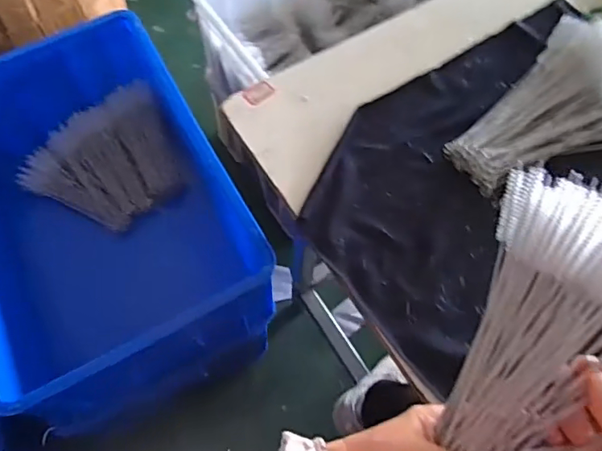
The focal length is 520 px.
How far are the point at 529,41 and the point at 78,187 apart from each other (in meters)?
0.810

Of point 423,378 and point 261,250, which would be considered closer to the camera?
point 423,378

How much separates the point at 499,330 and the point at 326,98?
13.85 inches

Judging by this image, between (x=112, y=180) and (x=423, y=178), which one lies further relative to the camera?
(x=112, y=180)

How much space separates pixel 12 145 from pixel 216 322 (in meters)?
0.533

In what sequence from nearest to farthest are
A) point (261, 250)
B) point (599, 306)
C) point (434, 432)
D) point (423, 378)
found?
1. point (599, 306)
2. point (434, 432)
3. point (423, 378)
4. point (261, 250)

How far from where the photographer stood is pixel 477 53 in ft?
2.223

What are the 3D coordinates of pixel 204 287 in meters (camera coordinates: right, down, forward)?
(-0.161, 0.103, 0.860)

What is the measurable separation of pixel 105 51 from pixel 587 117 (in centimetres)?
83.3

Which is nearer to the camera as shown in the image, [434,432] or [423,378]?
[434,432]

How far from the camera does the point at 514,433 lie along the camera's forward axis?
39.3cm

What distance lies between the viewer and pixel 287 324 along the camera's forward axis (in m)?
1.157

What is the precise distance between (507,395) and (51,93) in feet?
3.101

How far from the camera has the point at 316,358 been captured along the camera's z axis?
114.0 cm

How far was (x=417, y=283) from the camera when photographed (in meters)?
0.537

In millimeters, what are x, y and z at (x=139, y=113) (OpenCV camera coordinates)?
(-330, -229, 1033)

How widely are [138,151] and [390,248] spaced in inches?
25.63

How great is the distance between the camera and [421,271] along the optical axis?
54.2 centimetres

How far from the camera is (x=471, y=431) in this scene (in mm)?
384

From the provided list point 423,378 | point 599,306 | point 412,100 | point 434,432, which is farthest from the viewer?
point 412,100

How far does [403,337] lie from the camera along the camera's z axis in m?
0.515

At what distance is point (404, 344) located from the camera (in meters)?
0.512

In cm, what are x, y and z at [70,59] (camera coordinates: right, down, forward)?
(-44.5, -32.1, 96.0)
